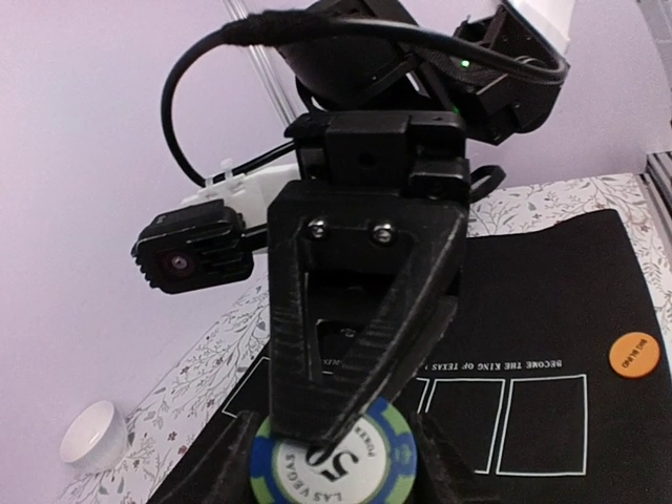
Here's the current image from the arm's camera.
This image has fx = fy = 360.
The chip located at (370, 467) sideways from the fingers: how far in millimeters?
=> right 8 mm
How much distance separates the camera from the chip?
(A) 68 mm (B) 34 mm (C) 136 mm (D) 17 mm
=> A
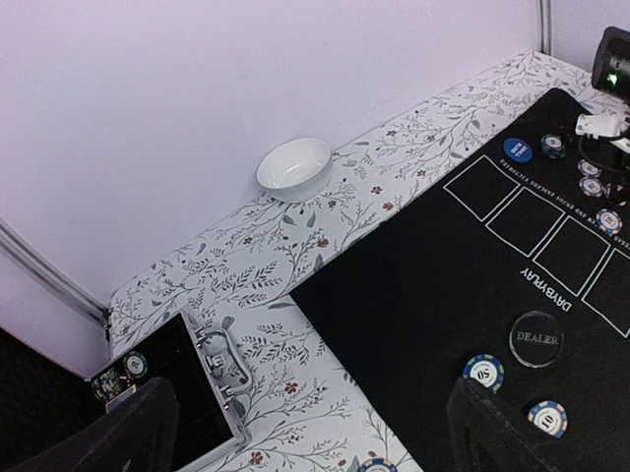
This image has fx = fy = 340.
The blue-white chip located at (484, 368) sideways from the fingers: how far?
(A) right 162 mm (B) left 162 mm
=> A
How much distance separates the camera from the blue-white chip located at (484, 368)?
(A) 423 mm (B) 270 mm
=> B
